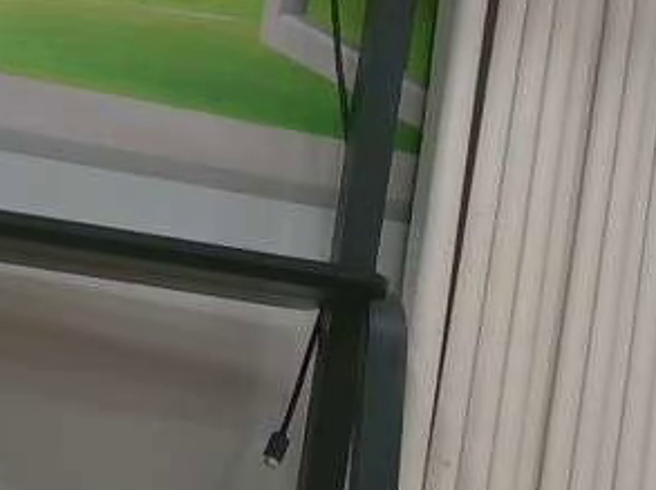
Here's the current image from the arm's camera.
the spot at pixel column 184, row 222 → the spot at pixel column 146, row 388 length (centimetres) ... 19.8
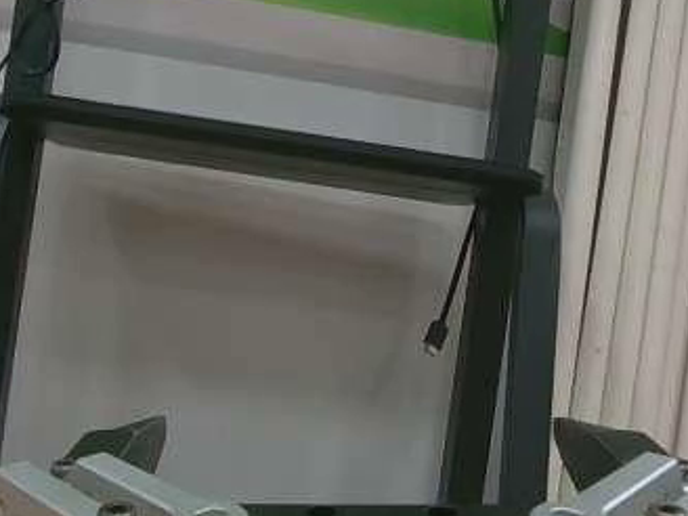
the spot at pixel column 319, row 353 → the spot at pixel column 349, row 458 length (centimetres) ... 13.8
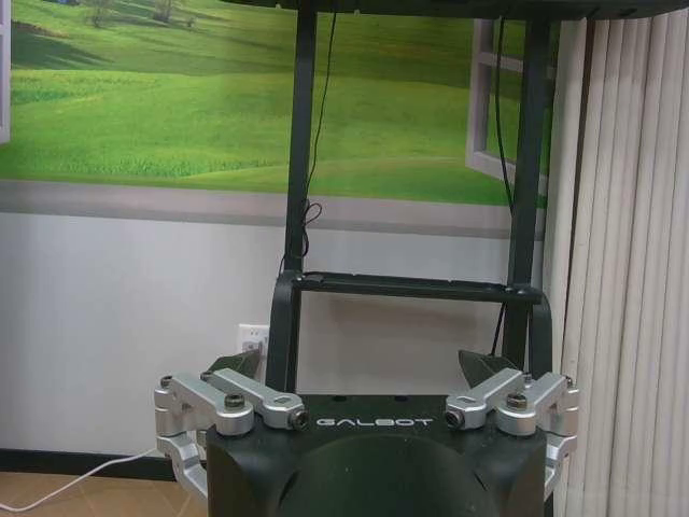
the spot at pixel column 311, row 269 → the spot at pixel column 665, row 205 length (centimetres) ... 83.6
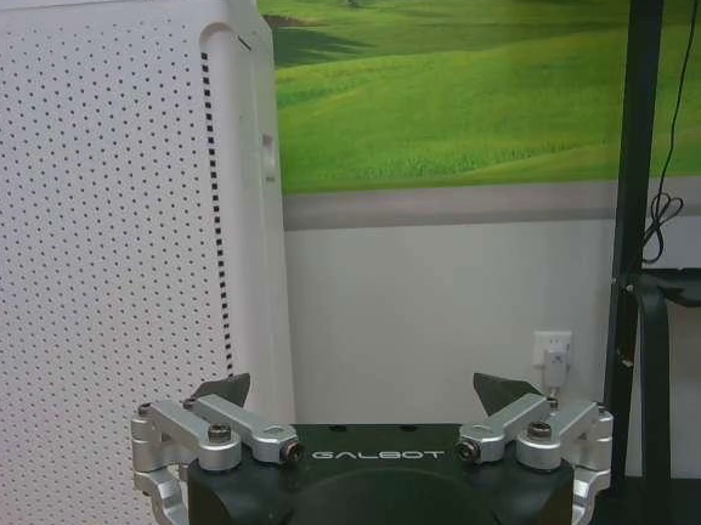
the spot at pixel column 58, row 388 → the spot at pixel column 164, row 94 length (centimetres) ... 42.5
